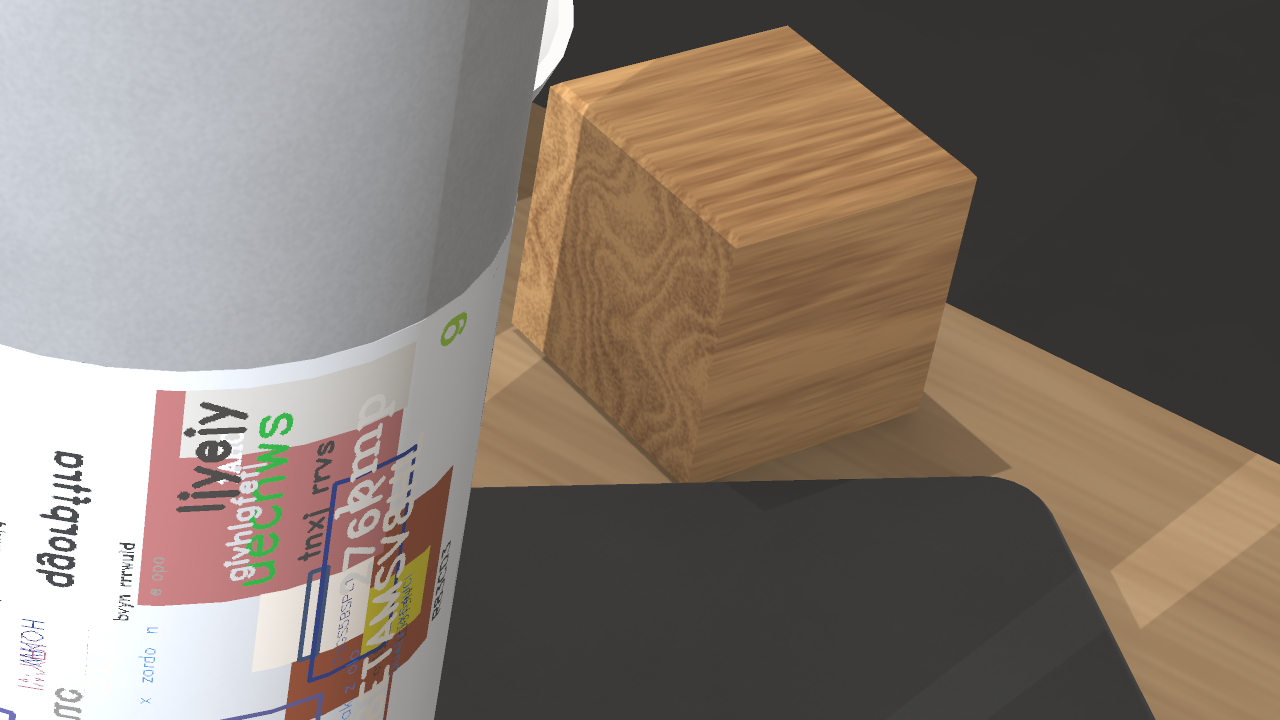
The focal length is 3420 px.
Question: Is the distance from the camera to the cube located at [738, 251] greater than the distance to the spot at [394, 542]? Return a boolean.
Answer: True

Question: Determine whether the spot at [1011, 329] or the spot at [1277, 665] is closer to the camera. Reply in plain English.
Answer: That would be the spot at [1277, 665].

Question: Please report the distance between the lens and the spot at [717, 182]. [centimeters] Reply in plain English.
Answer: I'd say 60.6cm.

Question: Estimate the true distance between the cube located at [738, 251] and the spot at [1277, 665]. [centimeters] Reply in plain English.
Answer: About 12.3cm.

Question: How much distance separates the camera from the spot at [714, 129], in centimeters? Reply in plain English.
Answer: Looks like 62.1cm.

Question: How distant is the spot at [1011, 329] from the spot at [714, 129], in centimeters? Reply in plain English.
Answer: ~173.0cm

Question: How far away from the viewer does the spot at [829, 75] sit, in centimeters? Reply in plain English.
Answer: I'd estimate 64.3cm.

